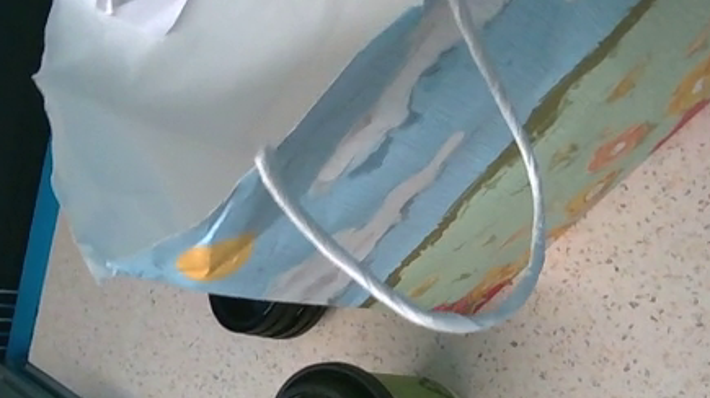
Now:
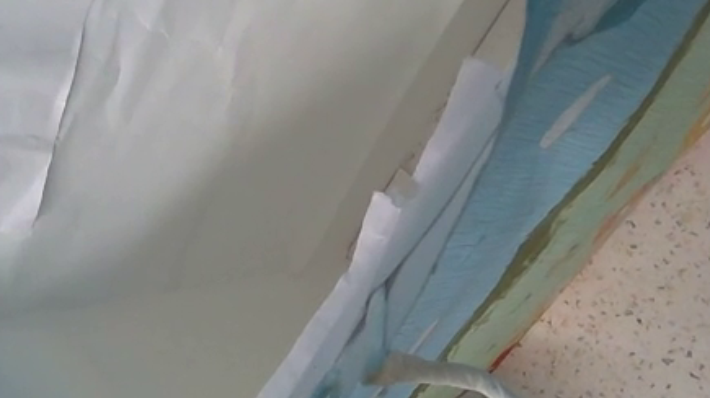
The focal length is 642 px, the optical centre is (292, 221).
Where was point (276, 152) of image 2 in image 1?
[350, 58]
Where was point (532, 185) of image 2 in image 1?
[553, 32]
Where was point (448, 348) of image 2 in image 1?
[460, 198]
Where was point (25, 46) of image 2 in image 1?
out of view
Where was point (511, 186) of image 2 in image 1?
[538, 19]
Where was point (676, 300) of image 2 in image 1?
[650, 253]
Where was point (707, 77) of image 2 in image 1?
[697, 25]
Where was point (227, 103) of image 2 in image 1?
out of view
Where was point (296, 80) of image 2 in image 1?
out of view
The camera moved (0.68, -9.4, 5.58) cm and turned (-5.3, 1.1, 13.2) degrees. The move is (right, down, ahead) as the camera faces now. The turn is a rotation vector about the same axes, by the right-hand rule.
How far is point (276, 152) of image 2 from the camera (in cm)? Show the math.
In image 1: (350, 58)
Lens distortion: small
With the camera's turn undone = (350, 58) rotated by (5.3, -1.1, -13.2) degrees = (292, -14)
Disparity in y = -14 - 152 = -166 px
Pixels from centre = -14 - 221 = -235 px
Depth = (focal length * move down - pixels from centre * move ahead) / disparity = (642 * (-9.4) - (-235) * 5.58) / (-166) = (-6034.8 - (-1311.3)) / (-166) = -4723.5 / (-166) = 28.5 cm
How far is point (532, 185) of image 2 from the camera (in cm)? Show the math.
In image 1: (553, 32)
Lens distortion: small
With the camera's turn undone = (553, 32) rotated by (5.3, -1.1, -13.2) degrees = (490, -88)
Disparity in y = -88 - 185 = -273 px
Pixels from centre = -88 - 221 = -309 px
Depth = (focal length * move down - pixels from centre * move ahead) / disparity = (642 * (-9.4) - (-309) * 5.58) / (-273) = (-6034.8 - (-1724.22)) / (-273) = -4310.58 / (-273) = 15.8 cm
